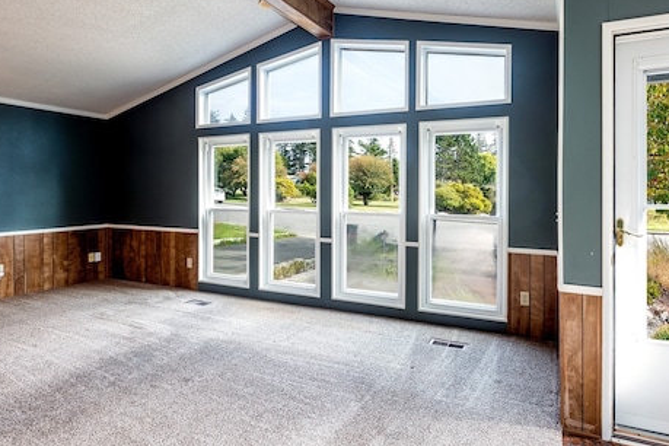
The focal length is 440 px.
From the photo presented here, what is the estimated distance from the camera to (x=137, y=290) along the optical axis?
18.8 ft

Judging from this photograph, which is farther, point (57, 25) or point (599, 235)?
point (57, 25)

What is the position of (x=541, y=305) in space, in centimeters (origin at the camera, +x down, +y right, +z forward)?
(71, 180, 369)

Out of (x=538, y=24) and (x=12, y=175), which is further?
(x=12, y=175)

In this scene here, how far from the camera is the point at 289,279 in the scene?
5112mm

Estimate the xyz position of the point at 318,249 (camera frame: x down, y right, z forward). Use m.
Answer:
(0.28, -0.16, 4.78)

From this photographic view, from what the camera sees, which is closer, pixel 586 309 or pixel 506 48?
pixel 586 309

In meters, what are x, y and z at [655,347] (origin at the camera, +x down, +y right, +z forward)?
(0.65, 1.69, 2.22)

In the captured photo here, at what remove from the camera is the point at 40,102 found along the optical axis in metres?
5.61

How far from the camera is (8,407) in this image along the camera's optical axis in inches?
109

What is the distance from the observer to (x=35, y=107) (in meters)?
5.64

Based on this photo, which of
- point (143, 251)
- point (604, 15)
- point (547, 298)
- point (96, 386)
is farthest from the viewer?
point (143, 251)

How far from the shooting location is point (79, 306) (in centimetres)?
502

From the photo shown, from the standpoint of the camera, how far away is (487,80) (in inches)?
151

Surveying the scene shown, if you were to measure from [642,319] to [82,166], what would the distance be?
6.55m

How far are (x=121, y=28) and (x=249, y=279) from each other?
2.92 m

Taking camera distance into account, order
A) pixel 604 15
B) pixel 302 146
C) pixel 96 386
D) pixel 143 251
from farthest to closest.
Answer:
pixel 143 251 > pixel 302 146 > pixel 96 386 > pixel 604 15

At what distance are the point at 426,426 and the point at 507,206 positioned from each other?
214cm

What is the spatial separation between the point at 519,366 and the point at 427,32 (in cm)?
301

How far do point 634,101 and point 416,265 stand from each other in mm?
2449

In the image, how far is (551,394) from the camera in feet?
8.92

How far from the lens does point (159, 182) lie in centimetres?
599

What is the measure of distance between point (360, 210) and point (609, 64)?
2787mm
